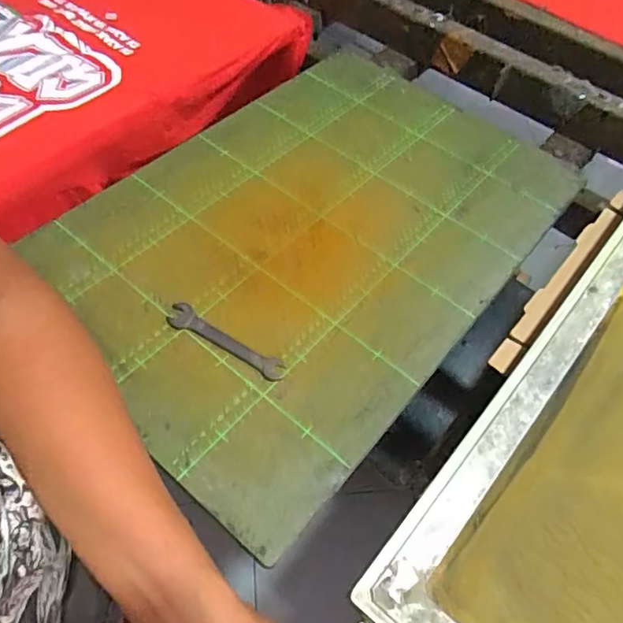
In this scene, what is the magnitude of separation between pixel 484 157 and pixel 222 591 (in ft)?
1.866

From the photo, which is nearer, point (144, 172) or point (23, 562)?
point (23, 562)

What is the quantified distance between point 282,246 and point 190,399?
0.636 feet

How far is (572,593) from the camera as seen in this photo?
1.259 ft

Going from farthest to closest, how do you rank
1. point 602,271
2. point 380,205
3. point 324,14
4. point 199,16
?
point 324,14
point 199,16
point 380,205
point 602,271

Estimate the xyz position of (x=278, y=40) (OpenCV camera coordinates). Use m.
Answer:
(-0.049, -0.403, 0.795)

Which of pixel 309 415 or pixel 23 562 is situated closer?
pixel 23 562

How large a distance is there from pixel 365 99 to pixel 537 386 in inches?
18.32

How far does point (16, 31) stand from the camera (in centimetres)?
72.4

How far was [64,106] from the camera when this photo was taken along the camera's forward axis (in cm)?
66.3

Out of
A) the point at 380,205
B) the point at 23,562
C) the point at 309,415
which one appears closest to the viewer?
the point at 23,562

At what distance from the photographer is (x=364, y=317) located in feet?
1.723

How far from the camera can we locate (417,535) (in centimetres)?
38.2

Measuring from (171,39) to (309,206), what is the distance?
36.5cm

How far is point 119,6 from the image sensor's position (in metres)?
0.786

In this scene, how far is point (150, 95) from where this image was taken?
69.4 centimetres

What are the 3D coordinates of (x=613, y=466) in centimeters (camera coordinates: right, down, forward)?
(24.2, 12.4, 43.0)

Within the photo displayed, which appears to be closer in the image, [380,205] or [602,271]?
[602,271]

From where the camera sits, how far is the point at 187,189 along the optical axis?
0.596 meters

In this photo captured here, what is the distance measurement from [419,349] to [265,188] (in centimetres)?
26.0

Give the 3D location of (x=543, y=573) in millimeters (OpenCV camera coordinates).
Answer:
(169, 190, 389)

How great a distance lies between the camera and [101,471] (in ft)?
1.028

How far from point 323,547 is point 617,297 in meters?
0.683
